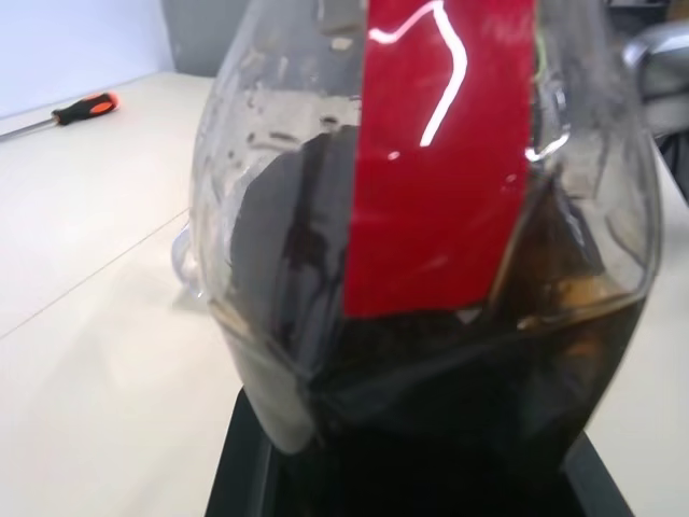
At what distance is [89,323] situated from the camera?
24.6cm

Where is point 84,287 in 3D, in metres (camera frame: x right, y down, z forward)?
(-0.169, 0.016, 0.274)

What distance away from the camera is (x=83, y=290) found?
271 mm

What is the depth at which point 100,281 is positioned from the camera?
0.279 metres

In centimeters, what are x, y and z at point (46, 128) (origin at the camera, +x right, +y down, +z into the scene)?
(-38.4, -17.4, 54.1)

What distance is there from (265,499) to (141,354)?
0.192 m

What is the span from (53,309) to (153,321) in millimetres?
67

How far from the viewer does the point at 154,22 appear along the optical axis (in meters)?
0.777

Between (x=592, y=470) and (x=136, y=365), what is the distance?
0.214 metres

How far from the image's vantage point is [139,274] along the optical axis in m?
0.285

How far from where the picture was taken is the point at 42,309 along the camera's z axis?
256 mm

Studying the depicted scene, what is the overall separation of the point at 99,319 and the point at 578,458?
0.257m

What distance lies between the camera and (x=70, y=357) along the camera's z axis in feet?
0.736

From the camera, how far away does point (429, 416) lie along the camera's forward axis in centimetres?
6.8

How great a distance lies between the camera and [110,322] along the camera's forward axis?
0.246 m

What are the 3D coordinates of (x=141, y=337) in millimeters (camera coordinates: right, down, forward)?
(-113, 42, 236)
